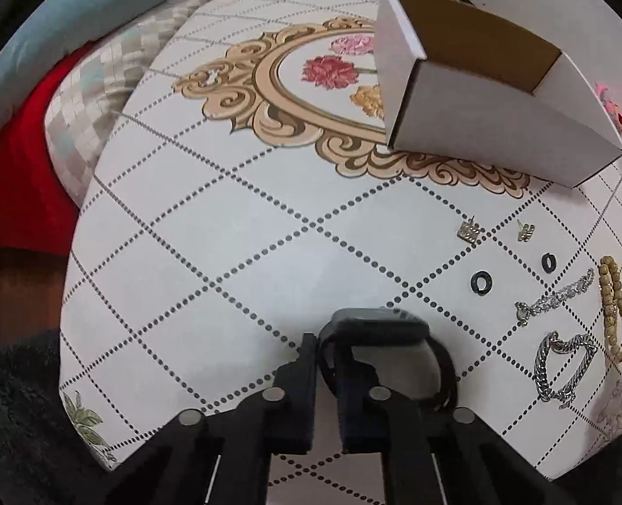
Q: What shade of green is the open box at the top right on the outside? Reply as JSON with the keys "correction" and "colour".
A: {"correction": "The open box isn't green on the outside", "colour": "white"}
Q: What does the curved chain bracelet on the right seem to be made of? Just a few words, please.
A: Silver-coloured metal
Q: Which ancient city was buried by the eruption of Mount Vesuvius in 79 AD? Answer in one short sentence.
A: Pompeii was buried by the eruption.
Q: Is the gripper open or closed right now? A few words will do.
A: Partly open, nearly closed
Q: how far away is the round table at (232, 235) from the camera in this shot
Use cm.
A: 14.7
